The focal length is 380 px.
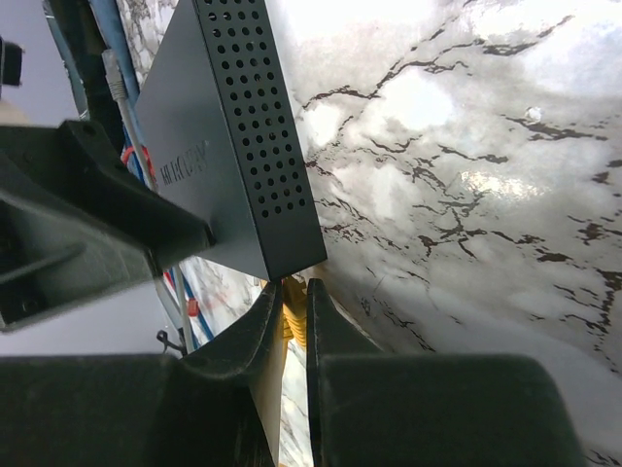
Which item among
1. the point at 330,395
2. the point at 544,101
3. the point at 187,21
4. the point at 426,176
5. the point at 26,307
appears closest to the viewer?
the point at 330,395

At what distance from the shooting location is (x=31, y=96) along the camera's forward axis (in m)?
0.547

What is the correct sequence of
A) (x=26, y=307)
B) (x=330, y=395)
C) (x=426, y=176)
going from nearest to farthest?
(x=330, y=395), (x=426, y=176), (x=26, y=307)

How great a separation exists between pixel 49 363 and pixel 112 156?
0.694ft

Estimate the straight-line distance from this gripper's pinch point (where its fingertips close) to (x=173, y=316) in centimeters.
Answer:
61.9

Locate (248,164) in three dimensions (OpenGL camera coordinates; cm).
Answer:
(-2.2, 2.4, -13.0)

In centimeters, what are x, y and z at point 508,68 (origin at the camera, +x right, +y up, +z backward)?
(3.6, 3.0, -6.9)

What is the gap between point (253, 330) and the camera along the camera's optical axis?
0.092 metres

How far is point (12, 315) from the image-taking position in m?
0.169

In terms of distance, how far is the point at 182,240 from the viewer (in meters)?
0.184

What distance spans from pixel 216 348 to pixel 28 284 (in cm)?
14.5

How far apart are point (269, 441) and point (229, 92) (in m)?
0.103

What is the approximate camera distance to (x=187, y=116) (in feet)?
0.518

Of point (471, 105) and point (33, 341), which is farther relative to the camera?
point (33, 341)

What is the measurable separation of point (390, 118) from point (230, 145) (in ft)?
0.185

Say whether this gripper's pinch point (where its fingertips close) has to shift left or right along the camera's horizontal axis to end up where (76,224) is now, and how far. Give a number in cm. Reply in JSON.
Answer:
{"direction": "left", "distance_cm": 9.2}

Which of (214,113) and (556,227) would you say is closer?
(556,227)

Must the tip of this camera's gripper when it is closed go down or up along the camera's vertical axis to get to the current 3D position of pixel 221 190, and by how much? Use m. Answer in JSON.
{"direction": "up", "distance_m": 0.038}

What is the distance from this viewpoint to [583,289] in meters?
0.070

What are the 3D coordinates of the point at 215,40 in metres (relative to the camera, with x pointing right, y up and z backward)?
(-0.031, 0.062, -0.121)

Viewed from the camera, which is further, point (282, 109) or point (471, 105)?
point (282, 109)

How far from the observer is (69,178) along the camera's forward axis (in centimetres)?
20.8

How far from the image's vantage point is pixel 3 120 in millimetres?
200

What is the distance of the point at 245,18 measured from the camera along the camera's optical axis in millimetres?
125

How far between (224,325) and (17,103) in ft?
1.578

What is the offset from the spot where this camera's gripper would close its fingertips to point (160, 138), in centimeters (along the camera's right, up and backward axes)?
(-7.8, 7.3, -6.0)
